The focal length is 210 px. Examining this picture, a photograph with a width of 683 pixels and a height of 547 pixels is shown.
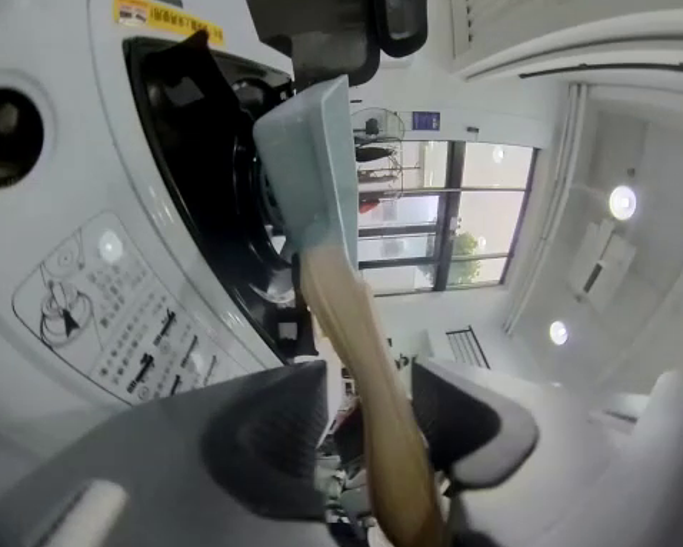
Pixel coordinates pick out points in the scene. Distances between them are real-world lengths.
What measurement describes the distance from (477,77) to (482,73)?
120 millimetres

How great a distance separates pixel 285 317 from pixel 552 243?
216.29 inches

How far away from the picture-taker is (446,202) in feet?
11.92

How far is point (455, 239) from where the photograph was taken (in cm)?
414.9

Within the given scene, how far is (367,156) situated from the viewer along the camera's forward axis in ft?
9.25

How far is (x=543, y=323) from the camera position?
388.2cm

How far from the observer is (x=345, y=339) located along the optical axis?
0.259ft

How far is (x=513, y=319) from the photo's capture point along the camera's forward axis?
183.15 inches

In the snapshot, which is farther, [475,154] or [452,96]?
[475,154]

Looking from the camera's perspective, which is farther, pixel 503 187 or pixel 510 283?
pixel 510 283

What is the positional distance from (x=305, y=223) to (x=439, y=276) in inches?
203.57

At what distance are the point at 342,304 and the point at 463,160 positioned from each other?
13.728 ft

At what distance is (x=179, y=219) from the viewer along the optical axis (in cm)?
7.5

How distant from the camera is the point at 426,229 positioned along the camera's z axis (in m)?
4.05

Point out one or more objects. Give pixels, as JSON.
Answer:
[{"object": "handle", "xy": [369, 367]}]

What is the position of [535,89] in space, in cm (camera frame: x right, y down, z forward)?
(312.8, -302.9, 195.6)

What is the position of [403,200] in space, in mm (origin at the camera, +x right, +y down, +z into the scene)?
(1137, -1348, 3719)
